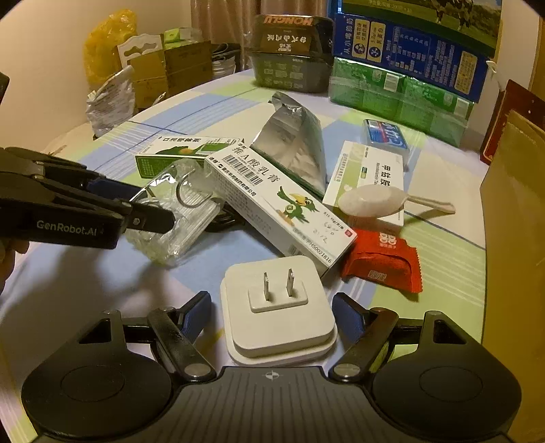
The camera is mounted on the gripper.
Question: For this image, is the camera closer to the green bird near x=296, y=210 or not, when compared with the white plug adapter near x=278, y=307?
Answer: nope

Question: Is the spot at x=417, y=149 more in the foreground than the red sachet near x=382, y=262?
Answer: nope

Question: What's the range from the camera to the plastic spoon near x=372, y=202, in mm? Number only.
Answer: 193

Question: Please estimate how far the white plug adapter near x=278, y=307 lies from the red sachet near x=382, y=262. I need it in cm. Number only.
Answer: 8.6

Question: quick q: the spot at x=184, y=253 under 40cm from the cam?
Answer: yep

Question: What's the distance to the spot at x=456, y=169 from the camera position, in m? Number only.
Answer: 0.297

